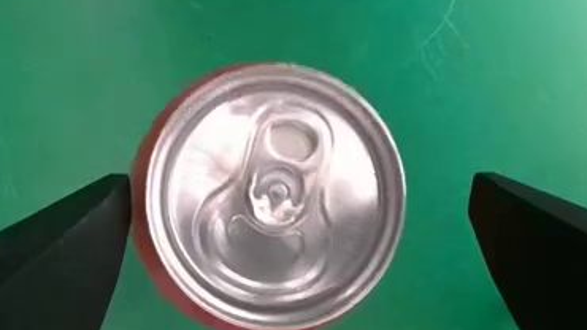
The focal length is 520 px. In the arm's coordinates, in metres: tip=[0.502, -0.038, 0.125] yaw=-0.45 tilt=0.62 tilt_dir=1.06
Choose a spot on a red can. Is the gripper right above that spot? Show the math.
Red can: at (275, 195)
Where the gripper would land: (313, 199)
Gap right in the picture ≈ -0.009 m
Gap up in the picture ≈ 0.000 m
Picture right, in the arm's axes = (cos(yaw), sin(yaw)) = (cos(-0.45), sin(-0.45)) = (0.900, -0.435)
Picture up, in the arm's axes = (-sin(yaw), cos(yaw)) = (0.435, 0.900)
Move = gap right × picture right + gap up × picture up = -0.009 × (0.900, -0.435) + 0.000 × (0.435, 0.900) = (-0.008, 0.004) m
New position = tip + move = (0.502, -0.038) + (-0.008, 0.004) = (0.494, -0.034) m
Distance to move = √((-0.008)² + 0.004²) = 0.009 m
Lined up (within 0.02 m)? 0.009 < 0.02, so yes
